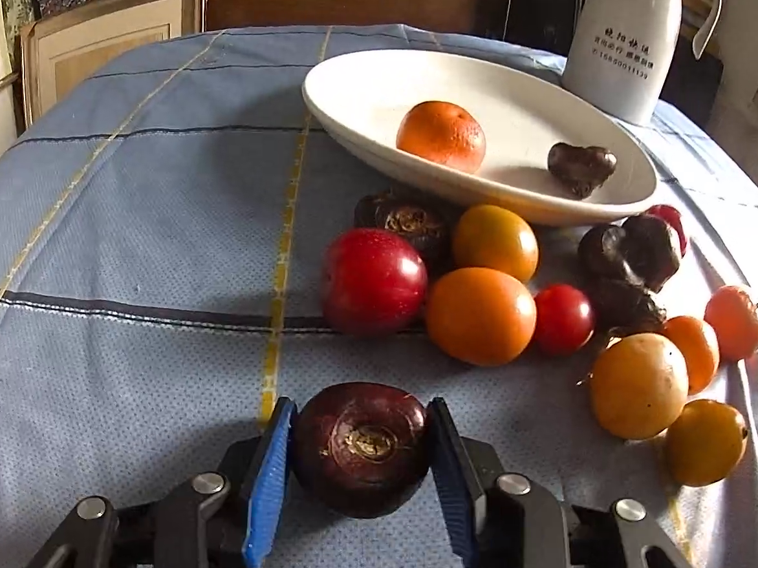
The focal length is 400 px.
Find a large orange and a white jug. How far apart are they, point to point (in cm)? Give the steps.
Large orange: at (482, 313), depth ≈ 12.7 cm
White jug: at (629, 21), depth ≈ 29.4 cm
Offset across the image ≈ 44.8 cm
Depth offset = 29.4 - 12.7 = 16.7 cm
Distance = √(offset across the image² + depth offset²) = √(44.8² + 16.7²) = 47.8 cm
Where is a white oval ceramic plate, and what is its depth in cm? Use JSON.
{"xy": [359, 97], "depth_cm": 27.1}
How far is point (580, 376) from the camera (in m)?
0.146
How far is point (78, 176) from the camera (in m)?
0.212
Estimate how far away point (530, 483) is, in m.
0.073
